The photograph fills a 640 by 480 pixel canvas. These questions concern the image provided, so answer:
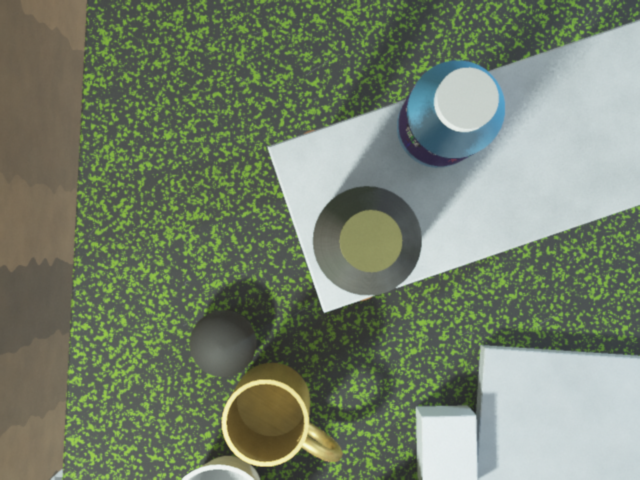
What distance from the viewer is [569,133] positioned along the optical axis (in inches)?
25.81

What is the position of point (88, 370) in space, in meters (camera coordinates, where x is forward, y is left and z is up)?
(0.940, 0.203, -0.114)

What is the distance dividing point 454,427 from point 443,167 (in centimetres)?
30.7

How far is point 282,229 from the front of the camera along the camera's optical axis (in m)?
0.940

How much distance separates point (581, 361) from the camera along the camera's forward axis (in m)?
0.915

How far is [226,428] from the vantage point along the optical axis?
828mm

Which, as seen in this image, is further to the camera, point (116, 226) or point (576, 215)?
point (116, 226)

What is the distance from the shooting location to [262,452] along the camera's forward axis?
34.01 inches

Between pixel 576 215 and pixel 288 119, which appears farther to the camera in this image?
pixel 288 119

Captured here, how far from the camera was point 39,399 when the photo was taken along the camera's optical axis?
4.781 ft

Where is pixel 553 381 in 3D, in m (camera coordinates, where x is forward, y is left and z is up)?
(0.915, -0.199, -0.121)

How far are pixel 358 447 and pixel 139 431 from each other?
193 millimetres

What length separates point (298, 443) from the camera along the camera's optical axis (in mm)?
831

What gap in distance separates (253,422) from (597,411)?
0.296 metres

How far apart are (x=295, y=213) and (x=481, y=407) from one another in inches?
13.40

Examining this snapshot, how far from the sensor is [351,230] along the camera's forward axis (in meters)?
0.517

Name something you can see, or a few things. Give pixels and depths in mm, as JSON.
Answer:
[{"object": "bottle", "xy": [450, 114], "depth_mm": 523}, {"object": "box", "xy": [446, 443], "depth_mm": 887}]

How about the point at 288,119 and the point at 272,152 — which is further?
the point at 288,119
